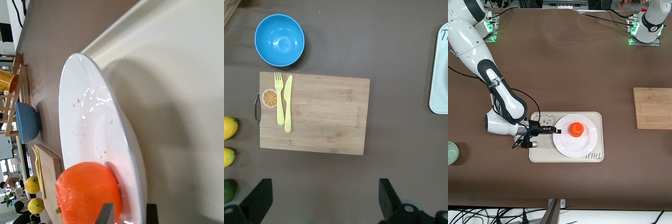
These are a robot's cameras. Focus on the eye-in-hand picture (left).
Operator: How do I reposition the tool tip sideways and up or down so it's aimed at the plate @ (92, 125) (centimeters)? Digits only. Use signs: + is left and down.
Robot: [5, -6]
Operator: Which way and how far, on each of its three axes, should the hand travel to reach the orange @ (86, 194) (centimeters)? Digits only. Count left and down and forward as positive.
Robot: [4, 0, 3]
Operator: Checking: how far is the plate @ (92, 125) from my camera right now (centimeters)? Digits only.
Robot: 26
